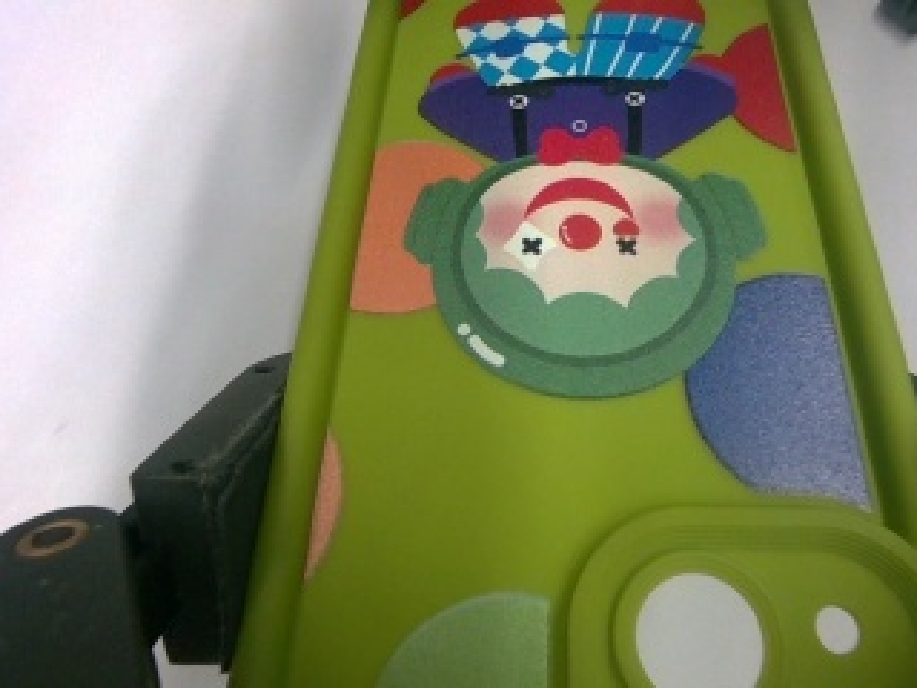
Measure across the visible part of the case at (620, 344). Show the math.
Actual size ~ 7.1 cm
Edge pixels: (296, 344), (898, 344)
Apparent size = 898 - 296 = 602 px
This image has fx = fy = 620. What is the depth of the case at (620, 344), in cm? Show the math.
Depth = focal length * actual size / apparent size = 620 * 7.1 / 602 = 7.3 cm
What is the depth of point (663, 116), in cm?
8.7
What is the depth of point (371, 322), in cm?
7.8
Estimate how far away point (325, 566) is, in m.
0.067
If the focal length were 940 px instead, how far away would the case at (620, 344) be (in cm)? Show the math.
Depth = focal length * actual size / apparent size = 940 * 7.1 / 602 = 11.1 cm
